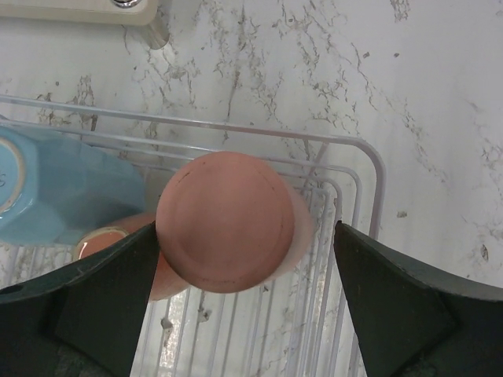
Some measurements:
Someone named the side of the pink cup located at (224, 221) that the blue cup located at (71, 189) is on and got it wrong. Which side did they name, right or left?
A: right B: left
A
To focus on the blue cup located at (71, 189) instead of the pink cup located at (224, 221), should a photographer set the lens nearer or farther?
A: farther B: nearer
A
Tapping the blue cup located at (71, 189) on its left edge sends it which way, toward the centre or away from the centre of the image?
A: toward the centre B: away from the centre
A
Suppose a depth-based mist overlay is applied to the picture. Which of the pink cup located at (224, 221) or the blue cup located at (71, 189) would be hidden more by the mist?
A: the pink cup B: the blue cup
B
